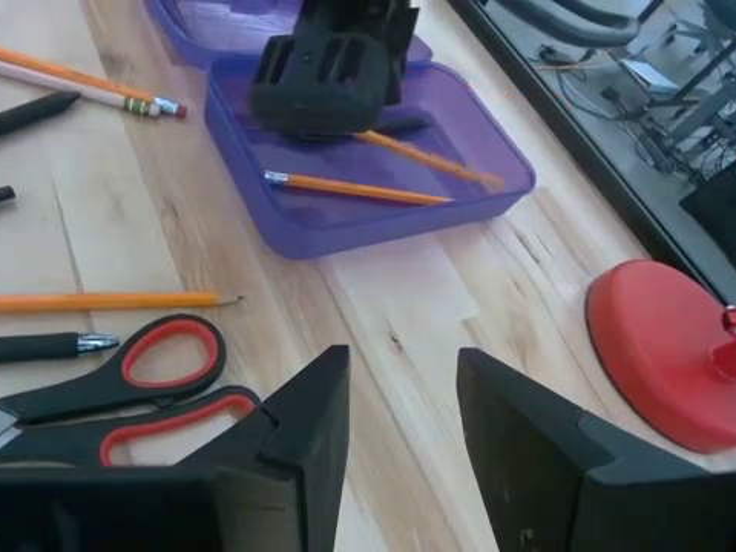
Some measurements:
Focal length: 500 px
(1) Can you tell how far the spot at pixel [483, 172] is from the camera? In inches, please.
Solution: 15.7 in
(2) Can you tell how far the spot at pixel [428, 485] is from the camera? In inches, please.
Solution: 9.7 in
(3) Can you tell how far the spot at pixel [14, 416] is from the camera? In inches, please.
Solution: 7.3 in
